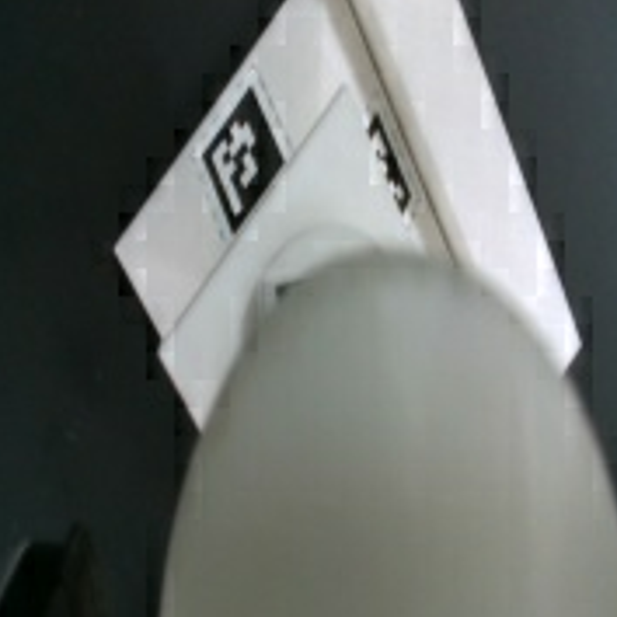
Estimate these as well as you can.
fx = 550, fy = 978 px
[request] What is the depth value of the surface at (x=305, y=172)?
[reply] 12.8 centimetres.
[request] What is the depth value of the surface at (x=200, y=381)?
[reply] 13.1 centimetres.
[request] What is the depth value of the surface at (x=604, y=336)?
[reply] 21.1 centimetres.
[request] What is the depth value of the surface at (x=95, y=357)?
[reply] 18.9 centimetres.
